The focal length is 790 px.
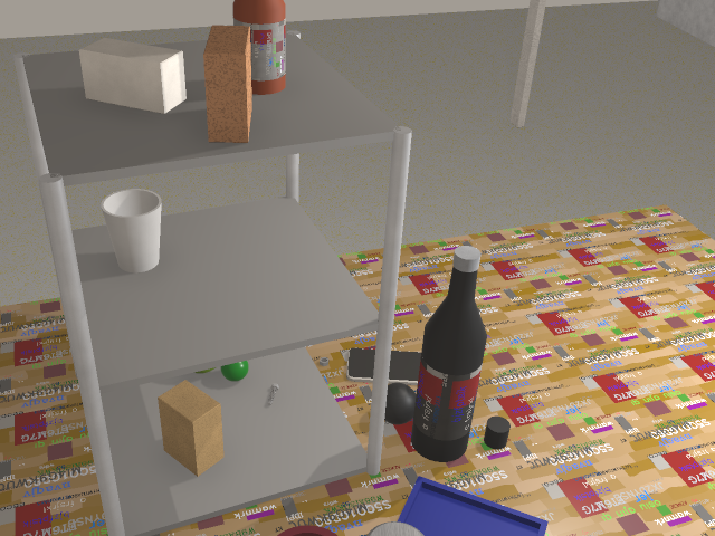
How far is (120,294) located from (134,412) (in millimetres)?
236

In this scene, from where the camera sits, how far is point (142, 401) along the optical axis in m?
1.082

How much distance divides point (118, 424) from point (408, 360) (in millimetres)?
424

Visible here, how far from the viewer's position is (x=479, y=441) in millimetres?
1065

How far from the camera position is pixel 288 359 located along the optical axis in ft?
3.847

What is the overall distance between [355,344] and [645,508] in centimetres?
46.9

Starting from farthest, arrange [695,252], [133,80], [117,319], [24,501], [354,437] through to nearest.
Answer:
[695,252], [354,437], [24,501], [117,319], [133,80]

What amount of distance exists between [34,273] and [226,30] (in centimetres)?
227.1

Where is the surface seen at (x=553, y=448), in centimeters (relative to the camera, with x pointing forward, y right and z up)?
(106.2, 26.3, -24.2)

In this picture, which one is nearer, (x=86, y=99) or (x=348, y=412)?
(x=86, y=99)

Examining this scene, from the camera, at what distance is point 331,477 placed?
988 millimetres

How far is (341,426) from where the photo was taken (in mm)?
1063

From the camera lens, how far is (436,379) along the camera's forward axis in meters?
0.959

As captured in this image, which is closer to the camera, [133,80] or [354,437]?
[133,80]

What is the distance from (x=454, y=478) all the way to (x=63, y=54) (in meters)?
0.694

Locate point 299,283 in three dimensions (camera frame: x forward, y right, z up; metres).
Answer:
(0.935, -0.068, -0.018)

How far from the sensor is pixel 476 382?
974 mm

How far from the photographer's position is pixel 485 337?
3.110 ft

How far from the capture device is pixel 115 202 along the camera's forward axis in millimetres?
930

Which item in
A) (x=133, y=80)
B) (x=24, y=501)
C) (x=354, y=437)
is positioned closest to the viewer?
(x=133, y=80)

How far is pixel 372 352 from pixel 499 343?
207 mm

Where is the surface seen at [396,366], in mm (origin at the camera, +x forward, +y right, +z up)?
(1172, 57, -147)
